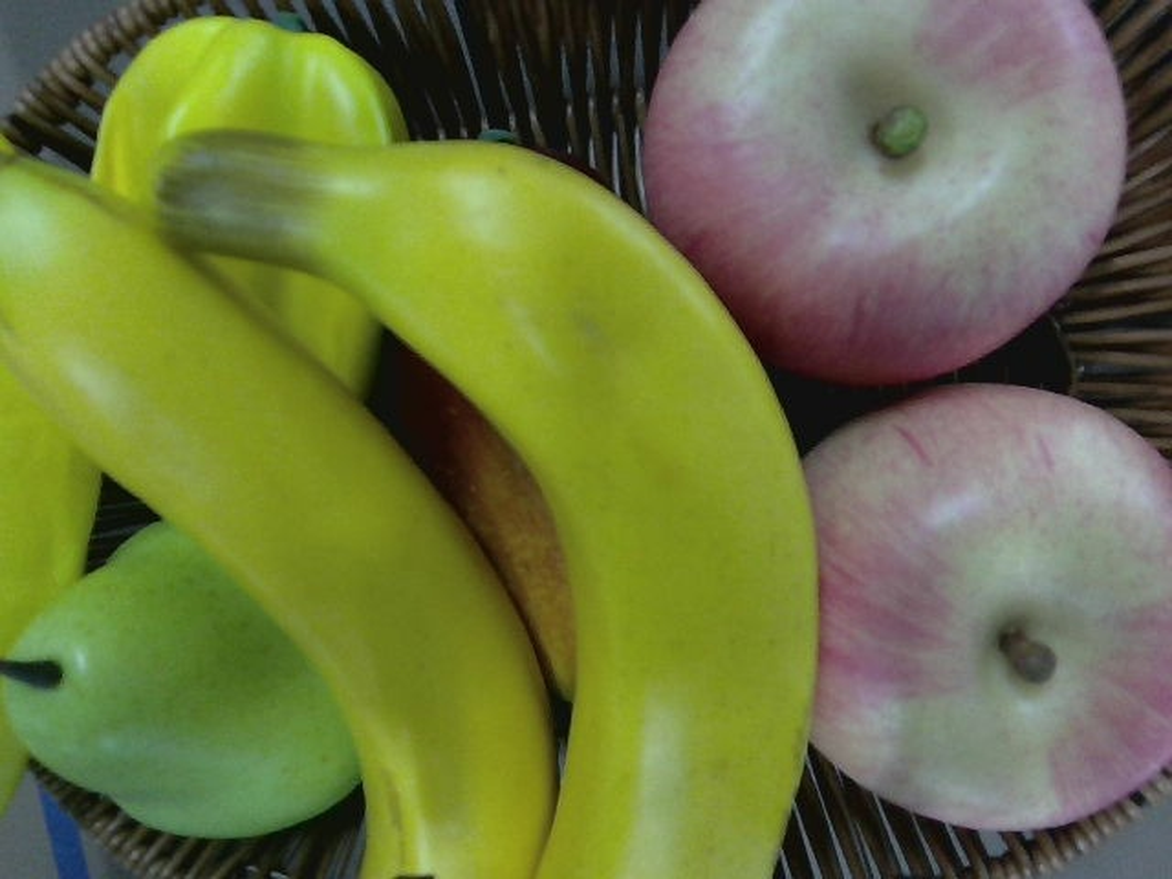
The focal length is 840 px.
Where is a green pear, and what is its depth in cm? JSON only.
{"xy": [156, 687], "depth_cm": 15.3}
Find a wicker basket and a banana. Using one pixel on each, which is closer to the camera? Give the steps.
Wicker basket: pixel (559, 72), depth ≈ 20.1 cm
Banana: pixel (506, 266), depth ≈ 11.3 cm
Depths: 11.3 < 20.1
Closer to the camera: banana
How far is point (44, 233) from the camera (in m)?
0.12
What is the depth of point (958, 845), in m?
0.19
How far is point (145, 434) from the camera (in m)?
0.12
